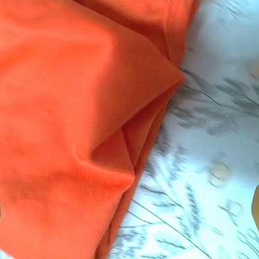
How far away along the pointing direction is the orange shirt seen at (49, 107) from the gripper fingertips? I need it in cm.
7.4 cm
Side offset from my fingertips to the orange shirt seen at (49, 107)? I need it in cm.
Left by 4.6 cm
